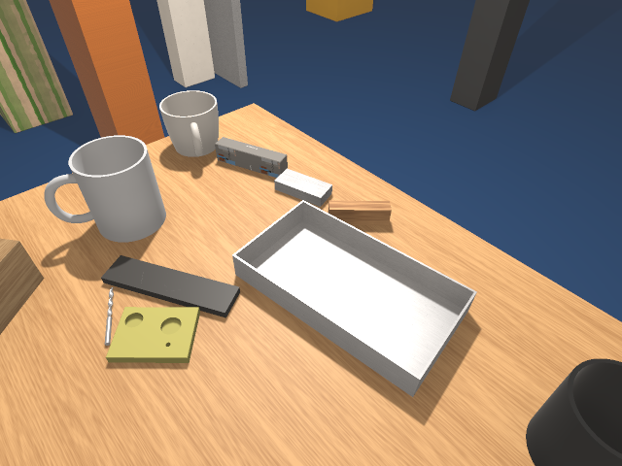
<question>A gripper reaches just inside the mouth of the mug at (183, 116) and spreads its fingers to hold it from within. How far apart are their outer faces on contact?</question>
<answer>7.4 centimetres</answer>
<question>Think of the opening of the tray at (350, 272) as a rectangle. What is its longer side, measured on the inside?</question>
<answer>21.2 centimetres</answer>
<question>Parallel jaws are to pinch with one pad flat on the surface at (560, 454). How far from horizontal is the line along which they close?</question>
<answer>1 degree</answer>
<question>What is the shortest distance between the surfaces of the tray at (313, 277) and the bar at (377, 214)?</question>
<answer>1.2 centimetres</answer>
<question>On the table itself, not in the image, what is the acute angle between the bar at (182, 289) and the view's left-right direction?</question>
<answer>18 degrees</answer>
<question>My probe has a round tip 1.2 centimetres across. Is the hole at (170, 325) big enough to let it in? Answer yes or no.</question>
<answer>Yes</answer>
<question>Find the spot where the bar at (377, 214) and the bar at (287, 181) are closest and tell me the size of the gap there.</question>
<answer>1.9 centimetres</answer>
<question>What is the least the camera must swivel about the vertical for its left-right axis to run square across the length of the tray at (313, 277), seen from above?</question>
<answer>52 degrees</answer>
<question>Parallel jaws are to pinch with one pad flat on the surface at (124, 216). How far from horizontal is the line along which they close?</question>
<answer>0 degrees</answer>
